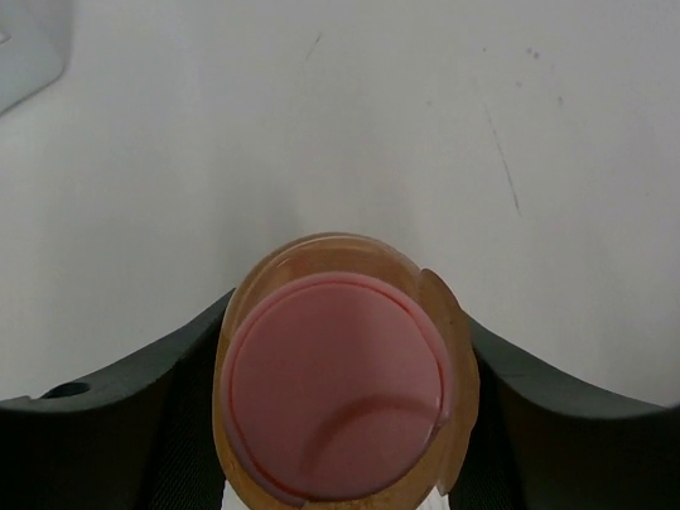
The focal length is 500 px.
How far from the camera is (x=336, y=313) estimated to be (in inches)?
3.37

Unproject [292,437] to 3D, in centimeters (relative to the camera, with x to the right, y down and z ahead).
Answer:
(-0.8, 3.1, 8.6)

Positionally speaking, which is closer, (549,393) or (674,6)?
(549,393)

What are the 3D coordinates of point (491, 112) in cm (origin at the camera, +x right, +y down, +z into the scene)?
(9.6, -9.0, 30.9)

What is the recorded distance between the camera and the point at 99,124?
0.924 ft

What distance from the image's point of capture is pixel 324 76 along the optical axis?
0.995ft

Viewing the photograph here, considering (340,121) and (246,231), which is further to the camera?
(340,121)

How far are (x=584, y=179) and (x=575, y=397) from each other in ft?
0.88

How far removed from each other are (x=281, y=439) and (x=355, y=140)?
0.23m

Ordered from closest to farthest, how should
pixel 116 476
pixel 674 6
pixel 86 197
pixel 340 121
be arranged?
pixel 116 476, pixel 86 197, pixel 340 121, pixel 674 6

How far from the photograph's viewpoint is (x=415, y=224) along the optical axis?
0.29 metres

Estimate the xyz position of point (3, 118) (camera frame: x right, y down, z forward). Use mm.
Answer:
(-192, -78, 277)

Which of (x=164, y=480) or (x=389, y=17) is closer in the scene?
(x=164, y=480)

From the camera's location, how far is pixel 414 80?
0.31 meters

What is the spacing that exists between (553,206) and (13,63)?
0.31 meters

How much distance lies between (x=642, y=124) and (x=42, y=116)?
373mm

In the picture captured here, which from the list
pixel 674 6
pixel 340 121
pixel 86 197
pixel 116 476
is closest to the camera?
pixel 116 476

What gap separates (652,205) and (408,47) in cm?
18.5

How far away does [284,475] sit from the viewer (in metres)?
0.09

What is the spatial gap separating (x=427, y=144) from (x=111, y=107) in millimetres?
188

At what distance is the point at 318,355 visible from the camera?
86 mm

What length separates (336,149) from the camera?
11.52 inches

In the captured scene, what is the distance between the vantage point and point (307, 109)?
29.7cm
